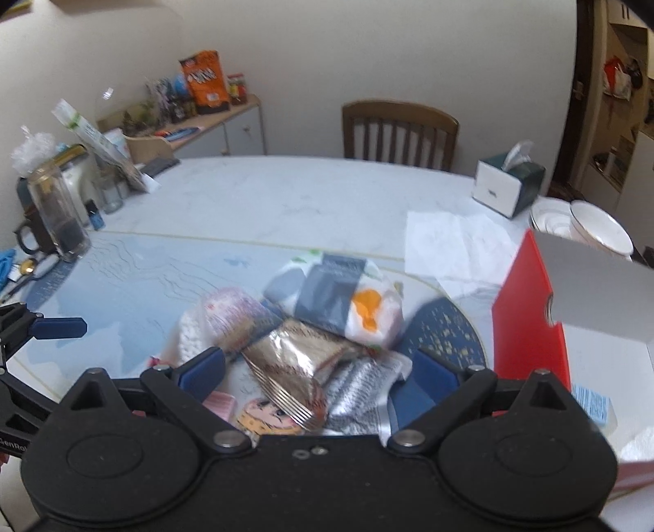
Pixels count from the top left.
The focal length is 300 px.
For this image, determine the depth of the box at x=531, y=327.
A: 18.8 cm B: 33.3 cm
A
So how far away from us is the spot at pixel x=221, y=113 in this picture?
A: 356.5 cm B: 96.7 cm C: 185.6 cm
B
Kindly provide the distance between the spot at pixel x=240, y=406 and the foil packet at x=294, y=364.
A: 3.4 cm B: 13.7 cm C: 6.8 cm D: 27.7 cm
C
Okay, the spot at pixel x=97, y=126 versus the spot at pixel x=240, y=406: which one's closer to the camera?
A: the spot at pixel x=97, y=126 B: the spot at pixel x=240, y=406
B
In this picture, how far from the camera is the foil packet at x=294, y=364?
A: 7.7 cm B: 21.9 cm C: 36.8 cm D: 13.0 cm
B
